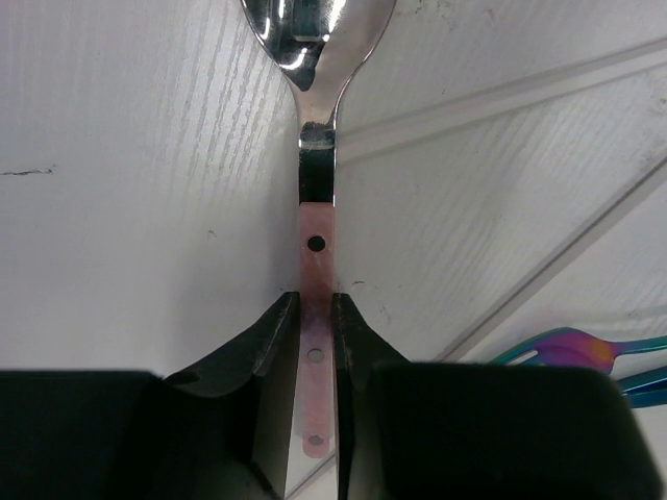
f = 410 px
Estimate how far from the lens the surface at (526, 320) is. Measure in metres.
around 0.153 metres
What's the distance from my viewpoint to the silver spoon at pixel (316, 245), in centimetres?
around 13.3 centimetres
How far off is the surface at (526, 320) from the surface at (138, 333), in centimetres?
around 14.9 centimetres
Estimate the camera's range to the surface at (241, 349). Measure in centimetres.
around 9.1 centimetres
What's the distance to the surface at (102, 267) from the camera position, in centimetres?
around 14.4 centimetres
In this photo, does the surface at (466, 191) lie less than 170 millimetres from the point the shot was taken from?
yes
